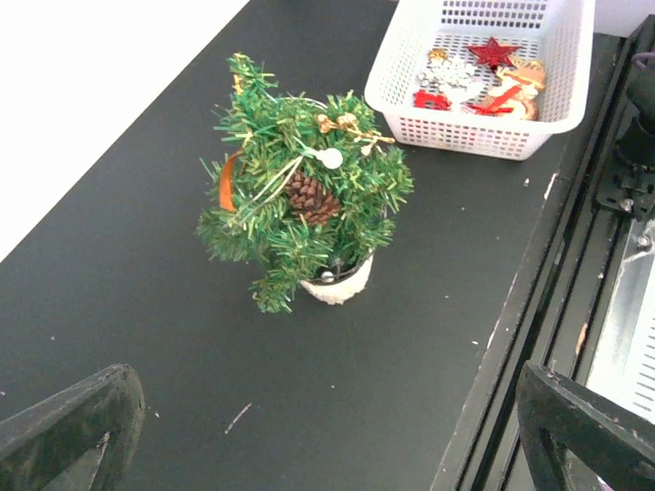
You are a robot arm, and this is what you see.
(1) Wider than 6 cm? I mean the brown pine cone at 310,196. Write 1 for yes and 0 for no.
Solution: 0
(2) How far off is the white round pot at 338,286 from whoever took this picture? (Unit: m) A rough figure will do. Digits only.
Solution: 0.44
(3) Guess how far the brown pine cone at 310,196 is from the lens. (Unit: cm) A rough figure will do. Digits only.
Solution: 32
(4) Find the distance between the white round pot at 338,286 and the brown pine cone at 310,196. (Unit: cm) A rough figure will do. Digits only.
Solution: 15
